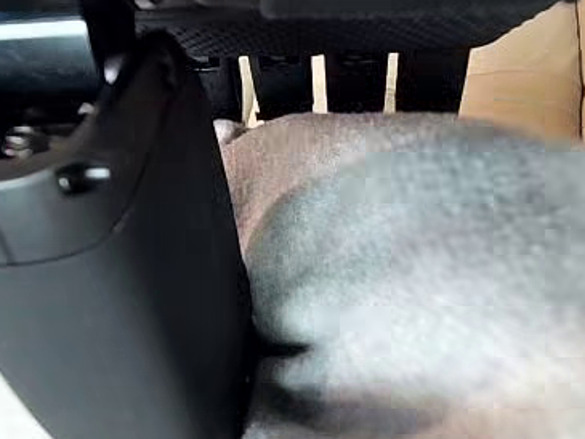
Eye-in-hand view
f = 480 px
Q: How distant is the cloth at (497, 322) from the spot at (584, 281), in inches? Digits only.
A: 0.5
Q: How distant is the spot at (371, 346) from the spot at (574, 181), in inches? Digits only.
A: 1.6
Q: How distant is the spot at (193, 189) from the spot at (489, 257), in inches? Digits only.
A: 1.7
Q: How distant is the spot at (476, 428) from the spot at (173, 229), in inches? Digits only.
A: 1.8
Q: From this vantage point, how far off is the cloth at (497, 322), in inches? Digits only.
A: 2.7
